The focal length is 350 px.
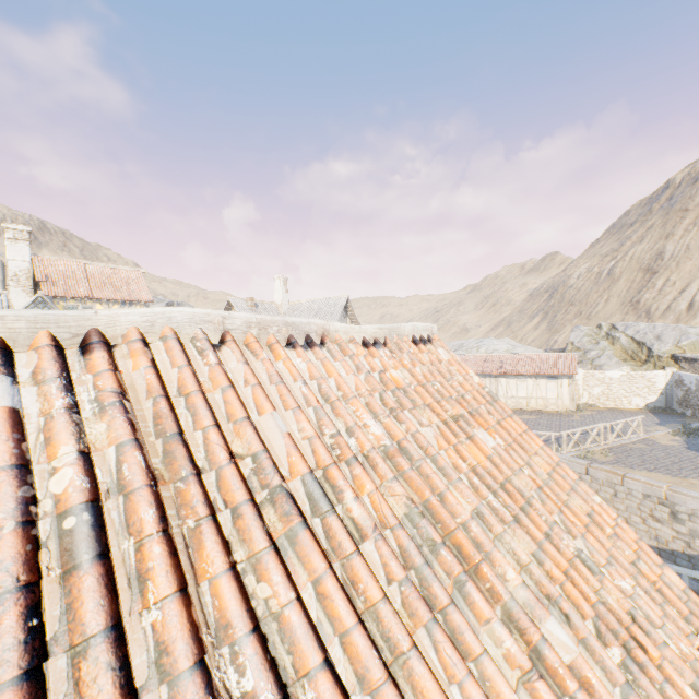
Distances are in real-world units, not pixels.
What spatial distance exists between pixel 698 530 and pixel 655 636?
586 inches

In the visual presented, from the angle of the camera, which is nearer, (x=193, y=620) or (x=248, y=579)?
(x=193, y=620)

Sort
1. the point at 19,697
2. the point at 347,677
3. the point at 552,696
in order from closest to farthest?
1. the point at 19,697
2. the point at 347,677
3. the point at 552,696

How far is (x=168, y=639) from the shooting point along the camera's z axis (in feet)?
3.67

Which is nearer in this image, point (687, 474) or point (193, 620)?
point (193, 620)

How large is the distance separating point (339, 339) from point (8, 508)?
93.3 inches

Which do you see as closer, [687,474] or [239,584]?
[239,584]

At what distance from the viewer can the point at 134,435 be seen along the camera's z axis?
5.08 ft

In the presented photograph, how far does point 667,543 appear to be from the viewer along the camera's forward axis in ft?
43.0

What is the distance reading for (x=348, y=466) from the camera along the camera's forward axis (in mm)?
2119

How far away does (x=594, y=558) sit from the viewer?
8.92 feet

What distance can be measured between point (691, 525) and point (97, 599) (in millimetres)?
18088

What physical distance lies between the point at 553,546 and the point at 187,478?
99.3 inches

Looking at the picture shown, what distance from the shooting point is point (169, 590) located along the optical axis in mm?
1202

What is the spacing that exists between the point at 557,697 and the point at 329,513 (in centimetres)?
142

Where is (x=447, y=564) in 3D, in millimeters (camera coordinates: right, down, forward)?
(540, 1186, 1932)

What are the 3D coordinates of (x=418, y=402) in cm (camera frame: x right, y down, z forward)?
(61, 47, 309)

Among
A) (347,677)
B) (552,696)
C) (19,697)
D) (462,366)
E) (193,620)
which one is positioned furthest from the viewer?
(462,366)

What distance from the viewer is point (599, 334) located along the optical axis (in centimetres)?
3619

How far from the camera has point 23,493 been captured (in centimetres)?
121

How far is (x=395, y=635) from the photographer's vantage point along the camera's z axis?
1.49m

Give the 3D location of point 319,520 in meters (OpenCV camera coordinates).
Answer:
(-0.15, 0.85, 1.75)

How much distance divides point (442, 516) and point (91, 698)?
178 centimetres
